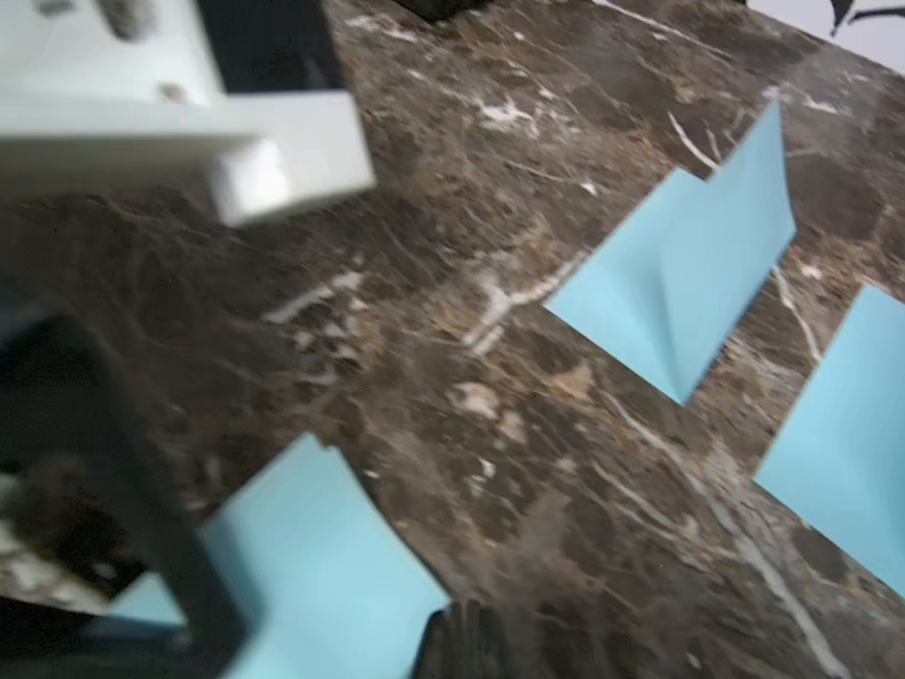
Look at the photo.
1. Set the gripper width for the light blue paper at pixel 695,279: how wide is it, in millimeters?
61
2. What is the distance between the camera and the light blue paper at pixel 695,279, in millimeters?
163
